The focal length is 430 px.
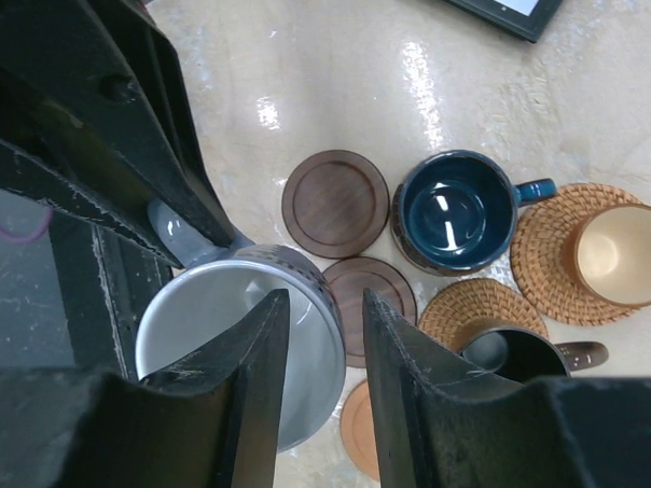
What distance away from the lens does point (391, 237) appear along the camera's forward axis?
0.345 metres

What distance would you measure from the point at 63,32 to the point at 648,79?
379mm

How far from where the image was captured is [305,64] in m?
0.361

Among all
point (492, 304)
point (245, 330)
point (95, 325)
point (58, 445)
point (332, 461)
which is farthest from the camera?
point (95, 325)

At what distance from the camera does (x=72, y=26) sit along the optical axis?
8.6cm

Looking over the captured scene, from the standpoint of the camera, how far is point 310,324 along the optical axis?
0.174m

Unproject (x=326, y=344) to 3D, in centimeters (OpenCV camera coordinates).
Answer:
(0.0, 3.7, 15.7)

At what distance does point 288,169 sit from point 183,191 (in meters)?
0.229

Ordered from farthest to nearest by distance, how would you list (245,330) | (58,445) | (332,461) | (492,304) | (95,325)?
(95,325) > (332,461) > (492,304) > (245,330) > (58,445)

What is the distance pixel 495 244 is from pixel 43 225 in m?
0.398

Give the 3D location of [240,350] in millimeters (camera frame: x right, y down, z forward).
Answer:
(-18, 22, 88)

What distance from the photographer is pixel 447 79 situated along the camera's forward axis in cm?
33.9

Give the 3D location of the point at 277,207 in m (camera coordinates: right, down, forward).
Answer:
(-0.041, -0.031, 0.363)

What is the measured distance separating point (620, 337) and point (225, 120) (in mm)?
362

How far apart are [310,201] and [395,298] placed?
104 millimetres

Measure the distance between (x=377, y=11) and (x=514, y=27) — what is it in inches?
4.32

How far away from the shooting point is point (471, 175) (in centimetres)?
29.8

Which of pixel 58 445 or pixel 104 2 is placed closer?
pixel 58 445

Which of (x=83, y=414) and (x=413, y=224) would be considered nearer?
(x=83, y=414)

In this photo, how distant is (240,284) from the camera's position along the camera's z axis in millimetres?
176

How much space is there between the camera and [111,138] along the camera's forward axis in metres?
0.113

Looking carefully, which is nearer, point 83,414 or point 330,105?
point 83,414

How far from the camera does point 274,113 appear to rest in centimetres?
36.5
